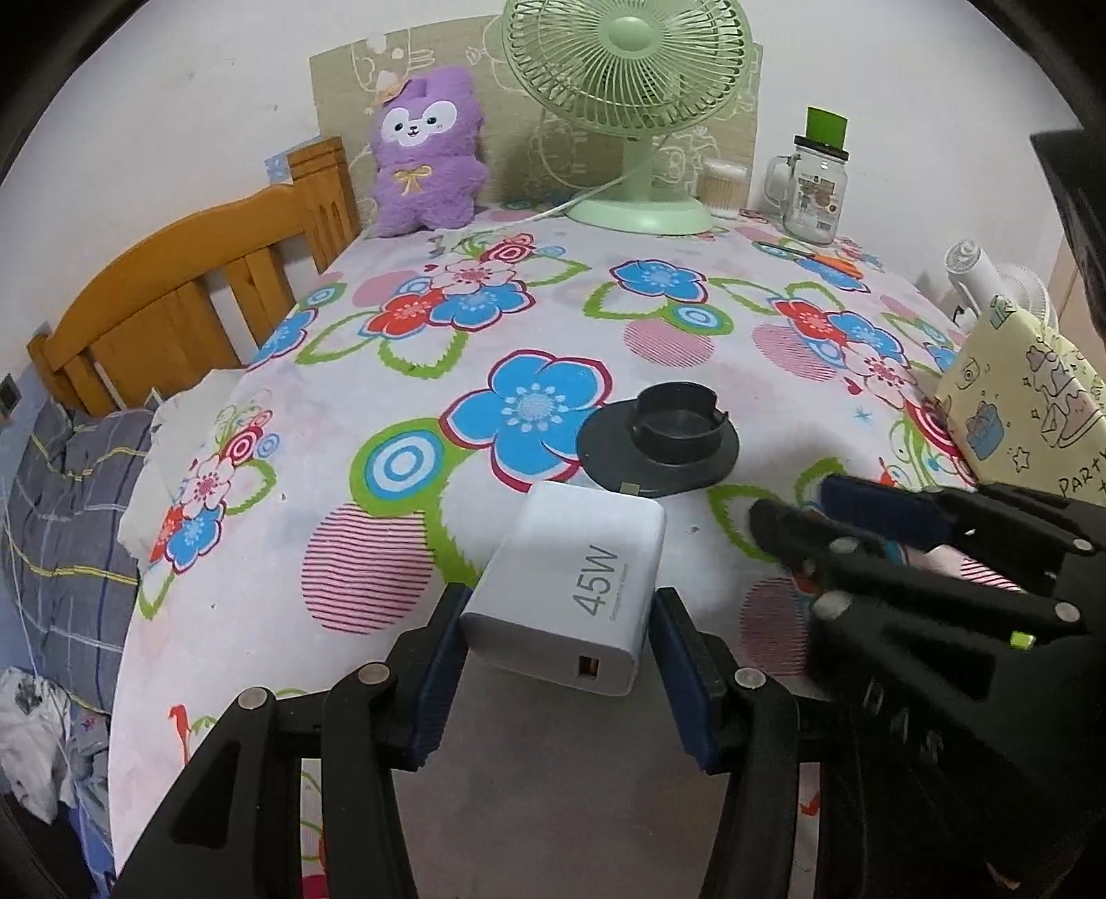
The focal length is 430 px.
On the image's horizontal axis, does the black round holder at (666, 441) fall left or right of the purple plush toy?
Answer: right
If someone slid the flowered cloth at (386, 435) over to the purple plush toy, would it travel up or down in the frame?
Answer: up
On the screen, which way vertically is the purple plush toy from the black round holder at (666, 441)? Up or down?
Answer: up
Is it left or right that the flowered cloth at (386, 435) needs to move in order to be horizontally centred in the image?
Answer: right
i want the white charger at (558, 606) where the purple plush toy at (432, 173) is. how far left/right, up/down and forward/back in camera terms?
Answer: left by 136 millimetres, up by 365 millimetres, forward by 254 millimetres
Is the white charger too wide to fit between gripper fingers opened all the way to 31 millimetres? (Y/N)
Answer: Y
What depth direction, closer to the camera or farther from it, takes the black round holder at (666, 441) to the white charger?
Answer: closer
In comparison to the flowered cloth at (386, 435), how is the white charger placed relative to the camera: farther or closer?
Answer: closer
